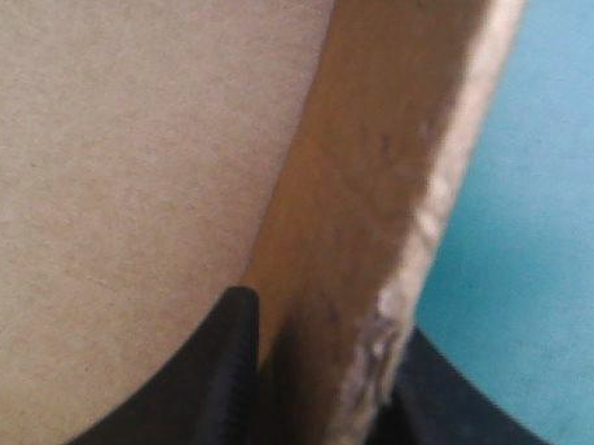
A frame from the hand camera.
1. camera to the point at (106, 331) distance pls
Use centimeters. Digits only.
19.1
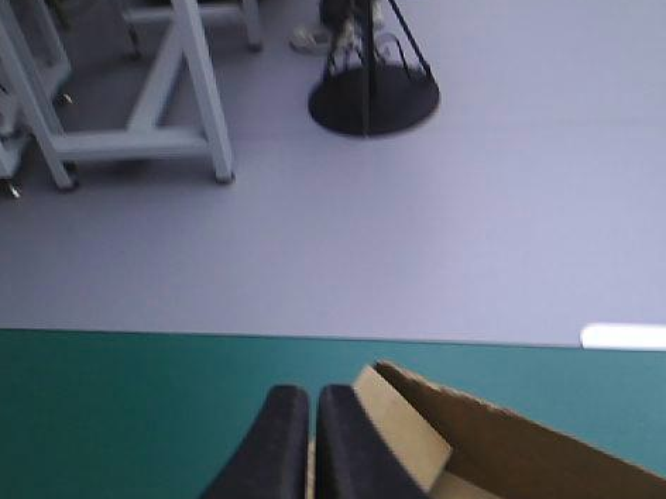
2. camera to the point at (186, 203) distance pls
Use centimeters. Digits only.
254.4
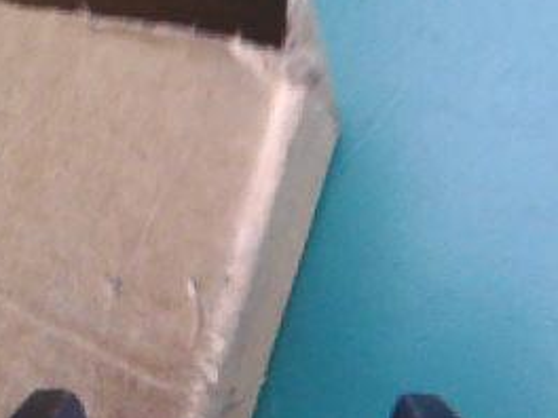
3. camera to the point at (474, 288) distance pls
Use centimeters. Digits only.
24.2
